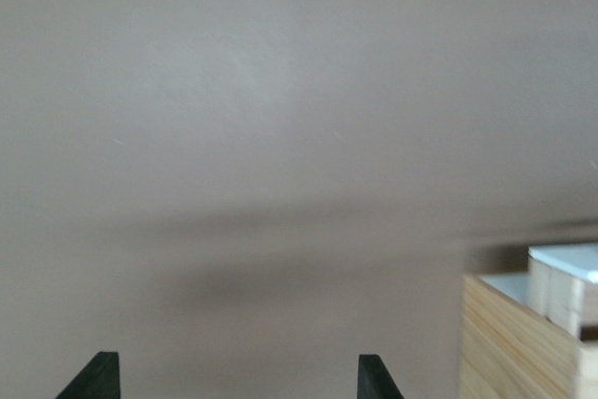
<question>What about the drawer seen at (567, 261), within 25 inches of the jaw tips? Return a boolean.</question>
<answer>true</answer>
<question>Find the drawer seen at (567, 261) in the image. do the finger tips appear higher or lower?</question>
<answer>lower</answer>
